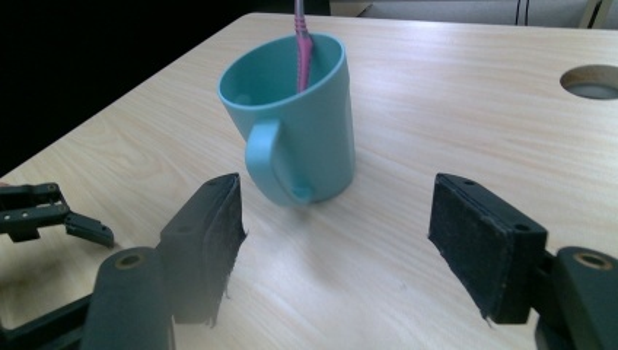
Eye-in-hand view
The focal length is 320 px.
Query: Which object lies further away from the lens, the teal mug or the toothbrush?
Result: the toothbrush
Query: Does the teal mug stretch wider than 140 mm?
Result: no
